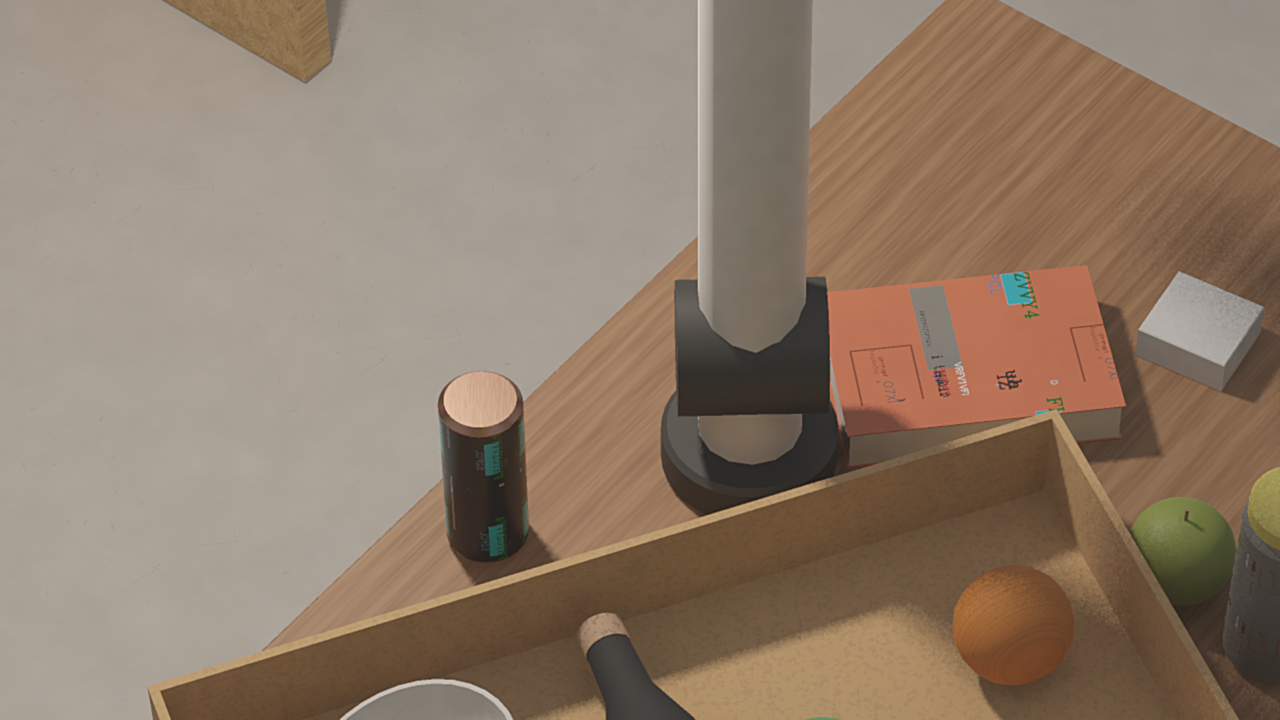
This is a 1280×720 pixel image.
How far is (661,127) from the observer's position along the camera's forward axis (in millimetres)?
3787

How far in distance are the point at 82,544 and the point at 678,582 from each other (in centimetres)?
100.7

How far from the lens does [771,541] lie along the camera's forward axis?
2.60 metres

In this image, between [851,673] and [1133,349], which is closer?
[851,673]

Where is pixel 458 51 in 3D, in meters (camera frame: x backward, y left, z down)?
(-3.853, 0.169, -0.288)

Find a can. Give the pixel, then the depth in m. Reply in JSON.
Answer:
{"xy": [484, 466], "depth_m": 2.560}

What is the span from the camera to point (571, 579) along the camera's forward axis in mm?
2553

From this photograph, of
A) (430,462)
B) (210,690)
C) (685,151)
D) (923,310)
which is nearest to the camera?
(210,690)

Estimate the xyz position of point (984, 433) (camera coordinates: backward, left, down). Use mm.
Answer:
(-2608, -217, 46)

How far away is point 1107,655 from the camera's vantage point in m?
2.58

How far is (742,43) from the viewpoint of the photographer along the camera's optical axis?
7.869 feet

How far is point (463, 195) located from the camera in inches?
146.97

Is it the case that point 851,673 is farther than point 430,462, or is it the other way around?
point 430,462

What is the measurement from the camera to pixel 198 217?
146.38 inches

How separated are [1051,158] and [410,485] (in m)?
0.84

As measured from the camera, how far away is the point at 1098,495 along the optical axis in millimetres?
2574

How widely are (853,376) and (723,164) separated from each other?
27.4 cm

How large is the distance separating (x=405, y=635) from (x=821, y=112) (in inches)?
53.64
